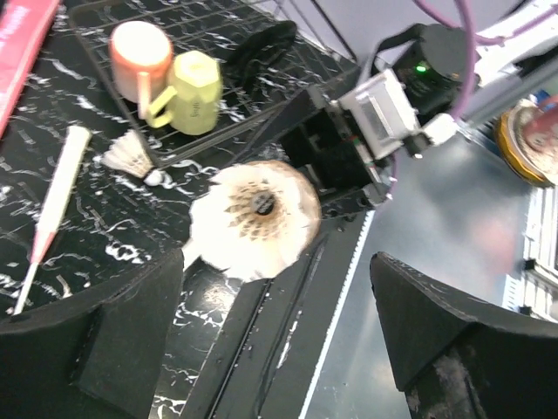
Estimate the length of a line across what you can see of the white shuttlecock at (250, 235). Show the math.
True size ≈ 7.1 cm
Endpoints: (241, 278), (267, 162)
Size in the image = √((267 - 241)² + (278 - 162)²) = 119 px
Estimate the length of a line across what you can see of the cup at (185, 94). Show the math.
True size ≈ 12.4 cm
Endpoints: (178, 130), (195, 50)
Size in the image = √((195 - 178)² + (130 - 50)²) = 82 px
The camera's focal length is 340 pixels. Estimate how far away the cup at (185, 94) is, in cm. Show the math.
Depth = focal length · true size / size in the image = 340 · 12.4 / 82 = 51.4 cm
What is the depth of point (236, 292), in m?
0.531
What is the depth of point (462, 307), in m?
0.084
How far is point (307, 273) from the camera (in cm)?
57.5
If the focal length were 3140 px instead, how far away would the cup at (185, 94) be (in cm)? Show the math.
Depth = focal length · true size / size in the image = 3140 · 12.4 / 82 = 474.8 cm
